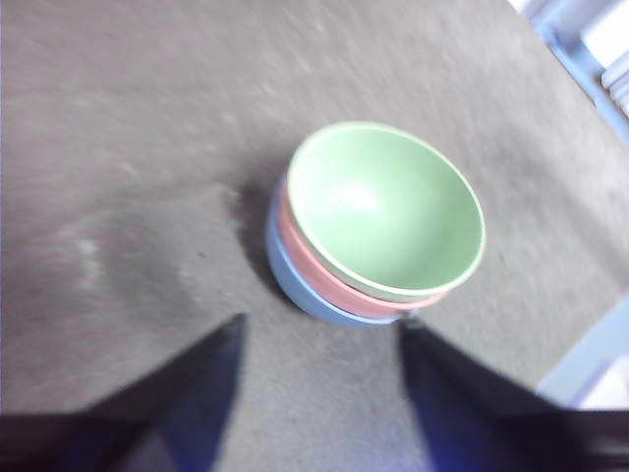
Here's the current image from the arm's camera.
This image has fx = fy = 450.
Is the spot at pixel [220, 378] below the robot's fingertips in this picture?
Yes.
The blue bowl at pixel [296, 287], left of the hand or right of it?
The blue bowl at pixel [296, 287] lies to the gripper's left.
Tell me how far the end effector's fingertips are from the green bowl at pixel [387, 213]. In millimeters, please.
Measured at the fingertips, my distance to the green bowl at pixel [387, 213] is 290 mm.
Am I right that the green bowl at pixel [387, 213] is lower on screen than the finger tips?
No.
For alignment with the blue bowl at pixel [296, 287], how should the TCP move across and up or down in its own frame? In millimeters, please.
To center the blue bowl at pixel [296, 287] on the tool axis, the gripper moves 18 mm left and 74 mm down.
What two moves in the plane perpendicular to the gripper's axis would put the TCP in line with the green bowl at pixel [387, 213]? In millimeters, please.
To line the gripper up with the green bowl at pixel [387, 213] in its own frame, it should move 61 mm right and 53 mm down.
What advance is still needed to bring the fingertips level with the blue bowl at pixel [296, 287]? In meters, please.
Ignoring sideways offset, the blue bowl at pixel [296, 287] is ahead of the fingertips along the gripper's pointing direction by 0.171 m.
